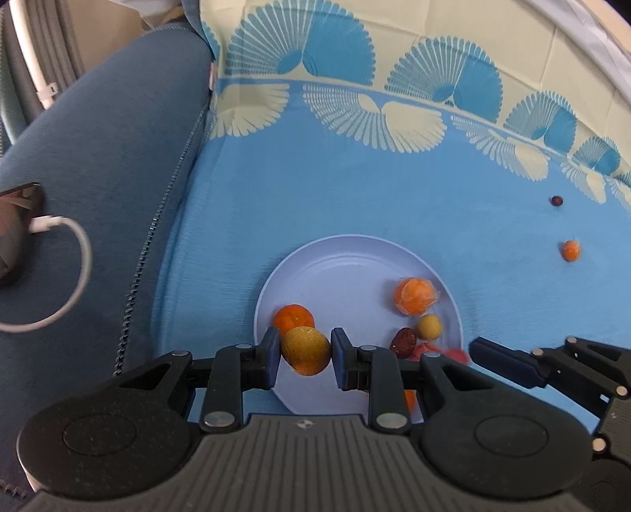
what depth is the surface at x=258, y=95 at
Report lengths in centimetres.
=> 45.3
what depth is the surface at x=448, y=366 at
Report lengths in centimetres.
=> 8.6
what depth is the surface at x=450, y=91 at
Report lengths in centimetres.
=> 46.4
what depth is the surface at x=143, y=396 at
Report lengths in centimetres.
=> 6.3
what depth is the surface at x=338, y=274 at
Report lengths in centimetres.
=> 29.8
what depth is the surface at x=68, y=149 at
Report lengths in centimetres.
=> 17.3
